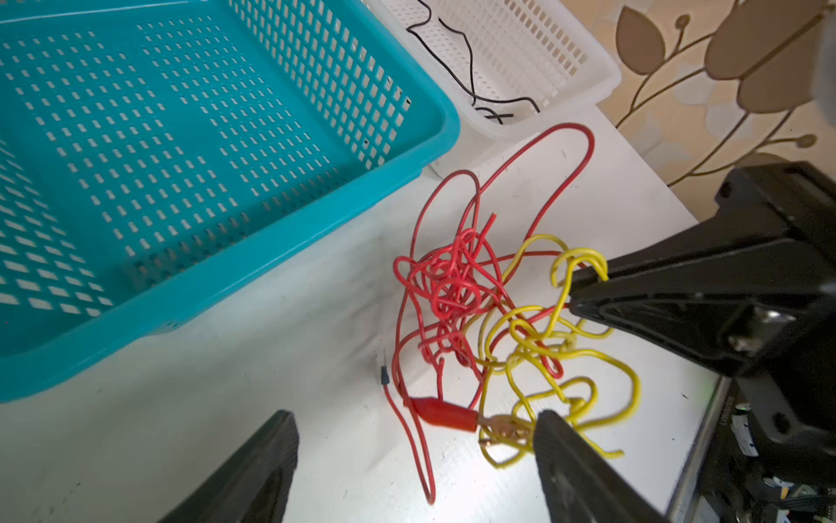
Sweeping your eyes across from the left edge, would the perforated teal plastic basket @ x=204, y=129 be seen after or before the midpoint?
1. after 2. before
2. before
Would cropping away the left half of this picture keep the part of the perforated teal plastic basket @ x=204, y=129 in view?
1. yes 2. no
2. no
